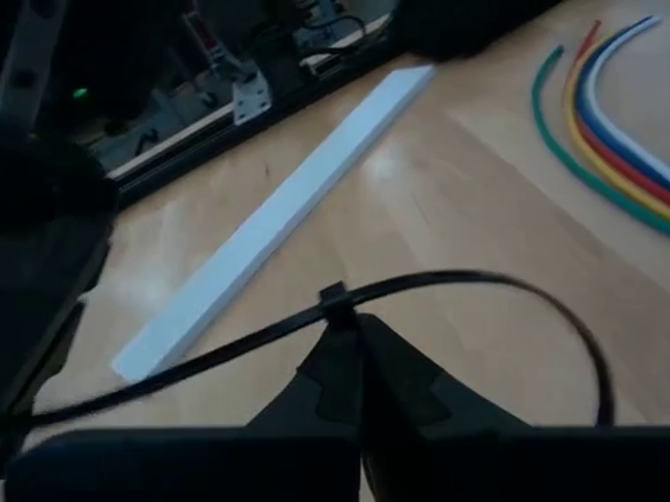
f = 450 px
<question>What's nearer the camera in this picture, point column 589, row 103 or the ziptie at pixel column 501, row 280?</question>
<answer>the ziptie at pixel column 501, row 280</answer>
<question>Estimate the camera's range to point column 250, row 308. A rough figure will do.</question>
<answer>about 0.32 m</answer>
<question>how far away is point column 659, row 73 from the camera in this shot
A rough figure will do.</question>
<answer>about 0.31 m</answer>
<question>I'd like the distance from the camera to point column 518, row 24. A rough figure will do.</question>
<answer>about 0.45 m</answer>
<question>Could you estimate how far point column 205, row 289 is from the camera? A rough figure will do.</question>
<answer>about 0.34 m</answer>
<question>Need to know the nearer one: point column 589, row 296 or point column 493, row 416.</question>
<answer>point column 493, row 416</answer>
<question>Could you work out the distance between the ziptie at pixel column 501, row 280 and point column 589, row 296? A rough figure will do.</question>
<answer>about 0.04 m</answer>
